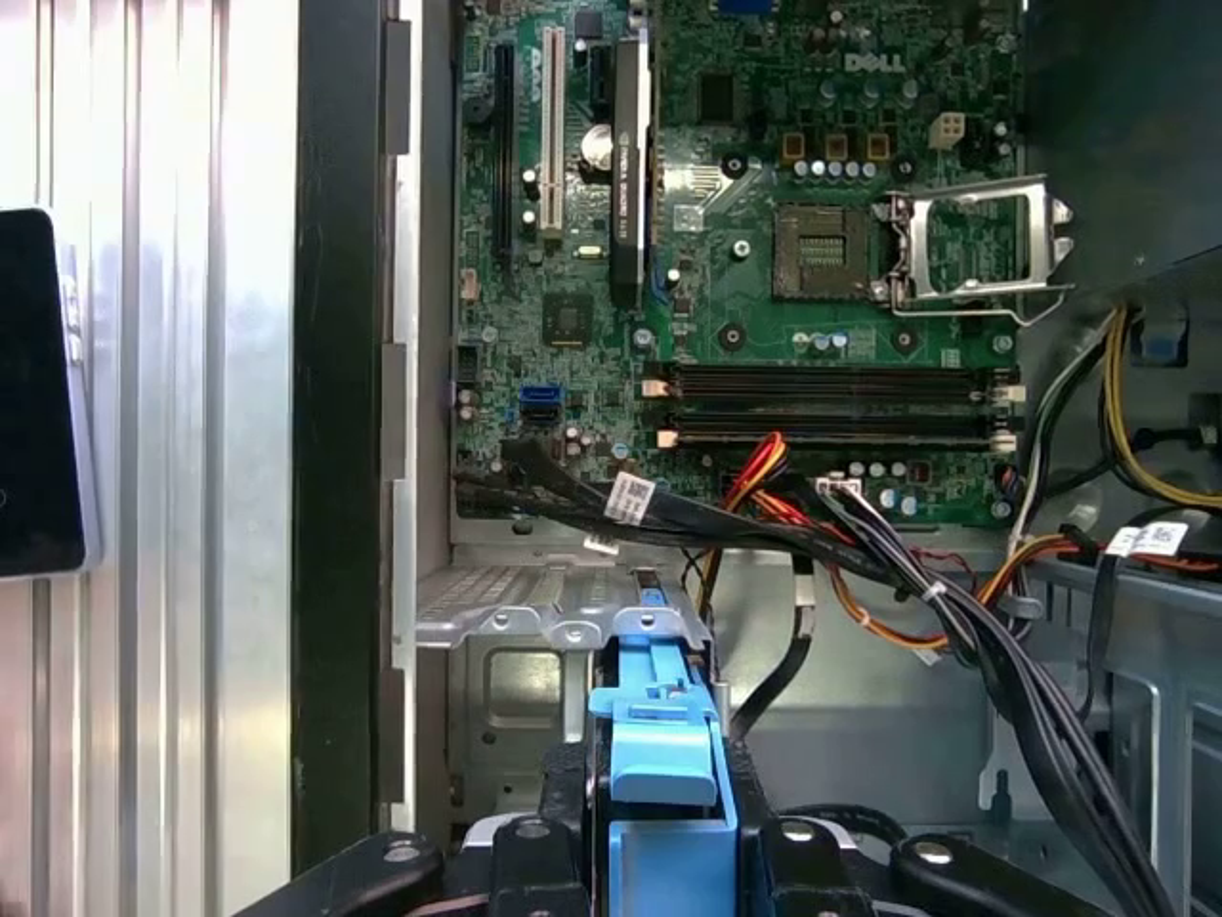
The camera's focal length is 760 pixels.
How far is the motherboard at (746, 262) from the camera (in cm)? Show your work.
Actual span ≈ 24.1 cm
Edge pixels: (457, 262), (1028, 262)
Apparent span = 1028 − 457 = 571 px
Depth = focal length × actual span / apparent span = 760 × 24.1 / 571 = 32.1 cm
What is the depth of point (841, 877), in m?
0.094
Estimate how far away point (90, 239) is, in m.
0.341
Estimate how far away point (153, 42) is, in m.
0.342
